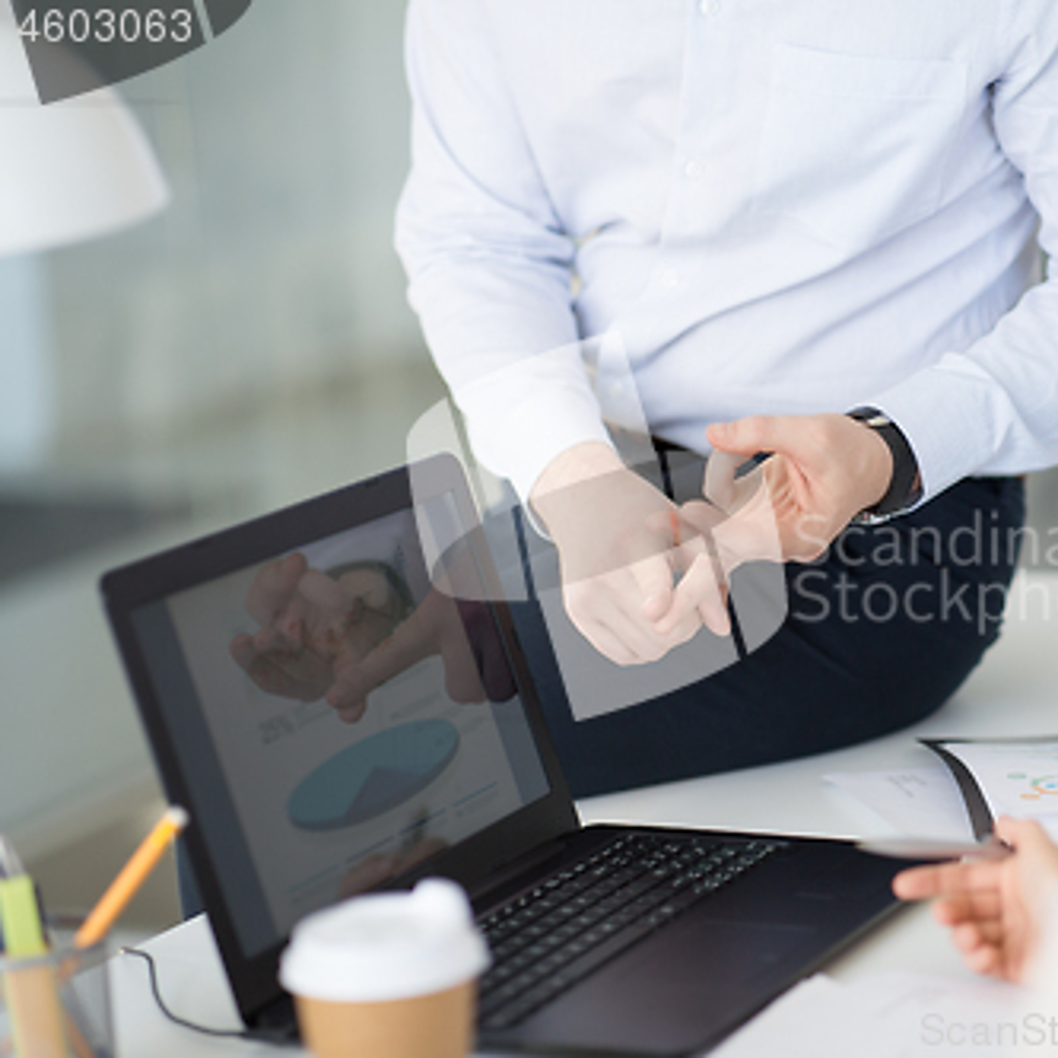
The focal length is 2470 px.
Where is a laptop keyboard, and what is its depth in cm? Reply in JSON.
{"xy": [598, 916], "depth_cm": 131.9}
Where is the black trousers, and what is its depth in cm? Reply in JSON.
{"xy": [818, 652], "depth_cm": 174.0}
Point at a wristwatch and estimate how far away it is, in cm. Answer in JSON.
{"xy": [900, 468], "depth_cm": 166.7}
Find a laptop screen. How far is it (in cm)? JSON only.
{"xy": [341, 713], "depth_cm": 132.2}
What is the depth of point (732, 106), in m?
1.750
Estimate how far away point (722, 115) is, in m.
1.751
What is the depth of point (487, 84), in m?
1.844
